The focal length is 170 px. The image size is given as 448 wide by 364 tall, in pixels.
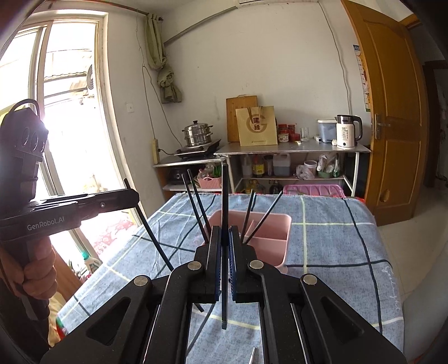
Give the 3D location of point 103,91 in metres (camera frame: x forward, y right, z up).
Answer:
(1.019, -1.006, 0.814)

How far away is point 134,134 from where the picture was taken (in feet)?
4.35

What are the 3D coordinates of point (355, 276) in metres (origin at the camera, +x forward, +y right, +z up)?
(0.243, 0.277, -0.184)

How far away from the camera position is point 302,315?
0.173ft

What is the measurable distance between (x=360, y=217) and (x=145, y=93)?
1.79 m

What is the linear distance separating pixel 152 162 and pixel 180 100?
0.75 m

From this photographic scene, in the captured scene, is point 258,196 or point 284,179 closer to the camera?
point 258,196

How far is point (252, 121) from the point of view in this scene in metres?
1.27

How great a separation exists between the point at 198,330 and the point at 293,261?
249mm

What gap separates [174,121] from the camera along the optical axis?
1786 millimetres

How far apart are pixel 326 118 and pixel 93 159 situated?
4.12 m

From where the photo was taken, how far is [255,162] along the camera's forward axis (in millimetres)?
1563

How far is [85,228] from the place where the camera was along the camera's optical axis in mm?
1843

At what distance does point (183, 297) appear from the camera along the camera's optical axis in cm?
5.7

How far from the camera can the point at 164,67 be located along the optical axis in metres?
1.46

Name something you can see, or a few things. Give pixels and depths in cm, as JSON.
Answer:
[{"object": "pink holder", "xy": [269, 233], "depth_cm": 30.8}]

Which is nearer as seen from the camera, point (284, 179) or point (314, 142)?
point (314, 142)

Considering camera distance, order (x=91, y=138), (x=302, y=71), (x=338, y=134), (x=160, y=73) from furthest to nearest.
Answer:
(x=91, y=138), (x=160, y=73), (x=302, y=71), (x=338, y=134)
